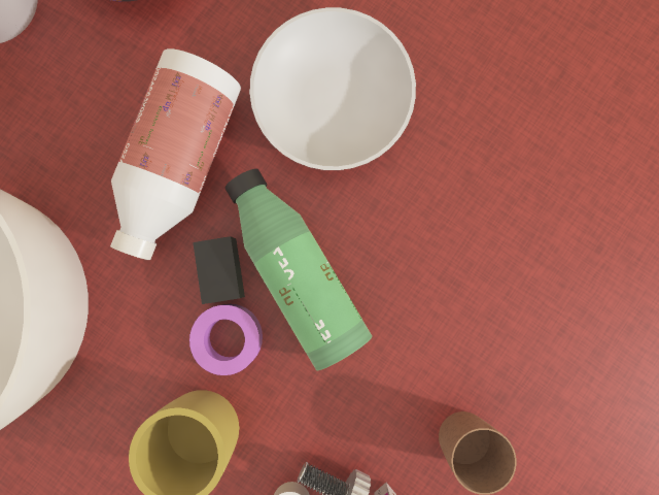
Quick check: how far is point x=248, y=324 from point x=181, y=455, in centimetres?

about 11.9 cm

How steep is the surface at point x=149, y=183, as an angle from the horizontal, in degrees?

about 12 deg

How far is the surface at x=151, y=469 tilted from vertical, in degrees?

about 1 deg

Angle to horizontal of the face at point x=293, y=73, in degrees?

about 22 deg

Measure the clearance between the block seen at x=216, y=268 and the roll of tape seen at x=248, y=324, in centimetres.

about 0.3 cm

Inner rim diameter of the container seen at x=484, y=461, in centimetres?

about 4.3 cm

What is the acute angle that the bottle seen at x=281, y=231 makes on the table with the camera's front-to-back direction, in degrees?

about 30 deg

